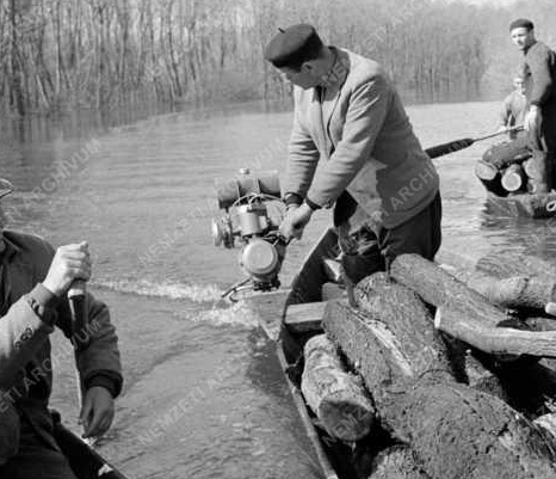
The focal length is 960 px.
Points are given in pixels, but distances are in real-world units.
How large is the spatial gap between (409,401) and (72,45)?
5925 centimetres

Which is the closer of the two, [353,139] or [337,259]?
[353,139]

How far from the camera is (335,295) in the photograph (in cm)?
776

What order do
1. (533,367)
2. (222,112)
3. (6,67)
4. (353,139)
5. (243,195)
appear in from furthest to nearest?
(222,112) → (6,67) → (243,195) → (353,139) → (533,367)

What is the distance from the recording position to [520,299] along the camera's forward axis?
4999mm

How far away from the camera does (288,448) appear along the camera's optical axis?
6.29m

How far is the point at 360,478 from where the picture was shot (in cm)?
485

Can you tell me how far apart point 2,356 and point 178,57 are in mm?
74583

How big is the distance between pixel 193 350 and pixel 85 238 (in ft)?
21.2

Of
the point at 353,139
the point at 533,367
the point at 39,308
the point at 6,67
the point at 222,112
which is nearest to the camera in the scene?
the point at 39,308

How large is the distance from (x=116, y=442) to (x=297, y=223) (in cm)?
195

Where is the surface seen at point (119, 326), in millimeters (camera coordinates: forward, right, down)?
(9652, -1552, 868)

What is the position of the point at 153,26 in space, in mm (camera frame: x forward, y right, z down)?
(69505, -8700, -14972)

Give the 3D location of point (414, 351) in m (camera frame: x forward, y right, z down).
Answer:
(4.92, 0.71, 0.58)

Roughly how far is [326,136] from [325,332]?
1.33 m

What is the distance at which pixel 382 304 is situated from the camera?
5590 mm

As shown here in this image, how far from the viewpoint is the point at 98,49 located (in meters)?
62.6

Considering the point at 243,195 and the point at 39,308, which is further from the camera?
the point at 243,195

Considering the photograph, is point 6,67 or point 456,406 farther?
point 6,67

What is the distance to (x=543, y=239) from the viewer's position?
40.6 feet

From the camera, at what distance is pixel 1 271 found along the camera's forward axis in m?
4.32

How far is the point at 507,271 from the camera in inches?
231

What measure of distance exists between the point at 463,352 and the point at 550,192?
893cm
